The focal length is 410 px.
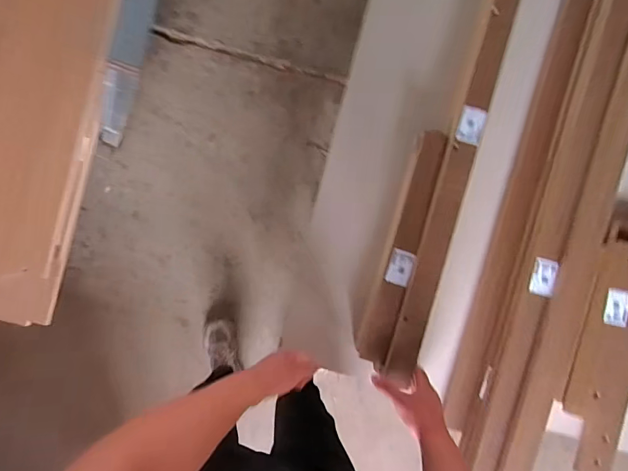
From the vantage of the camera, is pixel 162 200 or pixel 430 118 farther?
pixel 162 200

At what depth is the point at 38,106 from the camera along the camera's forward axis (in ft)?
3.112

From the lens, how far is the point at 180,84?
142.1 cm

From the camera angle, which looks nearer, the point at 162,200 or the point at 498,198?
the point at 498,198

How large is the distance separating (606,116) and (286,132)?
943mm

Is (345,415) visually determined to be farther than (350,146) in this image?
Yes

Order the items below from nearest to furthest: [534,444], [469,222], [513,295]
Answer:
1. [534,444]
2. [513,295]
3. [469,222]

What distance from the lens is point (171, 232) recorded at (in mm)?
1454

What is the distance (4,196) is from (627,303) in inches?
53.14

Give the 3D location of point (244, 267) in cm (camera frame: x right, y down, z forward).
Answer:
(-25.9, 12.2, 148.9)

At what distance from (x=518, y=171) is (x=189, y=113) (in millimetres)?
1093

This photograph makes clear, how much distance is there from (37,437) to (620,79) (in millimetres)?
1873

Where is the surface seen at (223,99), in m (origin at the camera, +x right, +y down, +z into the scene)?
(-0.323, -0.483, 1.452)

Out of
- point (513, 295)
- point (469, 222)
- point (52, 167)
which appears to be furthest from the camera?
point (52, 167)

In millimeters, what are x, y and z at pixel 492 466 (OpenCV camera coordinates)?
(315, 411, 714)

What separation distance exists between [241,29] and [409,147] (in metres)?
0.987

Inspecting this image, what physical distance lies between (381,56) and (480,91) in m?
0.199

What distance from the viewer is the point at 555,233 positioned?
2.511ft

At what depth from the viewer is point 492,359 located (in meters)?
0.772

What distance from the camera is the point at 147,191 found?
4.700 ft

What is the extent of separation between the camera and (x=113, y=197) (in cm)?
141.6

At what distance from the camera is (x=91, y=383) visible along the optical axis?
1.367 m

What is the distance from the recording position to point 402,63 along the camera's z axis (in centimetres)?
79.8
